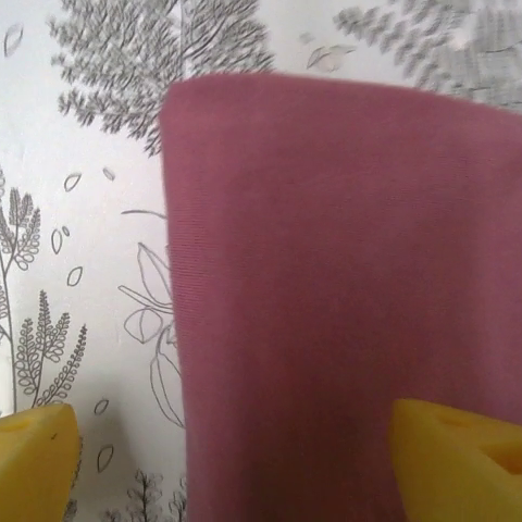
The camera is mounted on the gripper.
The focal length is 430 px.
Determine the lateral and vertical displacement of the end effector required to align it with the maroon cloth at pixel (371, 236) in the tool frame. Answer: Right: 4.1 cm, then up: 2.6 cm.
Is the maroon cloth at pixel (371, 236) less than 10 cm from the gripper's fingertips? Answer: Yes.
